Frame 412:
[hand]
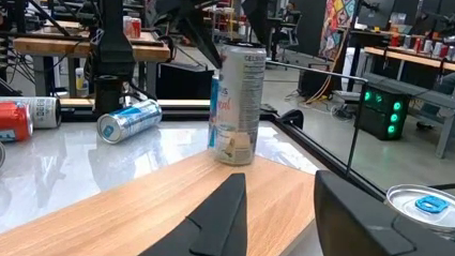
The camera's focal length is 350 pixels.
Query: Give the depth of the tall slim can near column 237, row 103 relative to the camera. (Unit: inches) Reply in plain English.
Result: The range from the camera to the tall slim can near column 237, row 103 is 17 inches.
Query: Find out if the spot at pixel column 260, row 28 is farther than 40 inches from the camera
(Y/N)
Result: N
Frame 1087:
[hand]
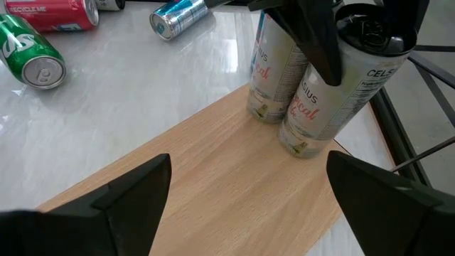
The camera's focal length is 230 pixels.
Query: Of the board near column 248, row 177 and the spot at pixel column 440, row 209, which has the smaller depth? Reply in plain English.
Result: In this photo, of the board near column 248, row 177 and the spot at pixel column 440, row 209, the one closer to the camera is the spot at pixel column 440, row 209.
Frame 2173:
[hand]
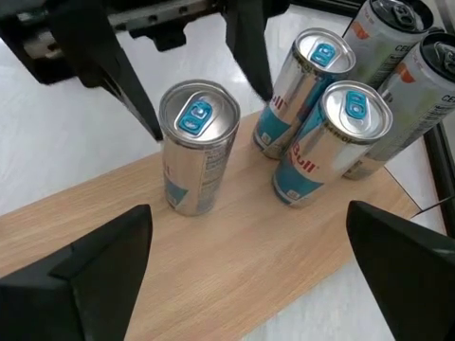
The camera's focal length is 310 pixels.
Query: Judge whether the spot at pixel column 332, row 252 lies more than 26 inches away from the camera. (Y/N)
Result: N
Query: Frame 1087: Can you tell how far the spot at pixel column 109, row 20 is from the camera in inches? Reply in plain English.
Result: In camera coordinates, the spot at pixel column 109, row 20 has a depth of 18 inches.
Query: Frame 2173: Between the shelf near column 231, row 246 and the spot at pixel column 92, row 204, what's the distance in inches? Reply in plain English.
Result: The segment joining the shelf near column 231, row 246 and the spot at pixel column 92, row 204 has a length of 5 inches.
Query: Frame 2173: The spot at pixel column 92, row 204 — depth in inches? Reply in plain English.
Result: The spot at pixel column 92, row 204 lies at roughly 11 inches from the camera.
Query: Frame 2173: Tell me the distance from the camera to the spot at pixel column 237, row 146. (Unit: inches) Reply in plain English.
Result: In camera coordinates, the spot at pixel column 237, row 146 has a depth of 14 inches.
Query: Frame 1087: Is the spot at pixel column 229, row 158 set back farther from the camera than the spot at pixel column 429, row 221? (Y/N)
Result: Y
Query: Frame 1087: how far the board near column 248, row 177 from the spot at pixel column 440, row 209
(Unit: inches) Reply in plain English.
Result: The direct distance between the board near column 248, row 177 and the spot at pixel column 440, row 209 works out to 8 inches.
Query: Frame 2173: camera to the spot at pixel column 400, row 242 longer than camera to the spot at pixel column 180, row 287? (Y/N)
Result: N
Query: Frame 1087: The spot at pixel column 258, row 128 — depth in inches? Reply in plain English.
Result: The spot at pixel column 258, row 128 has a depth from the camera of 11 inches.
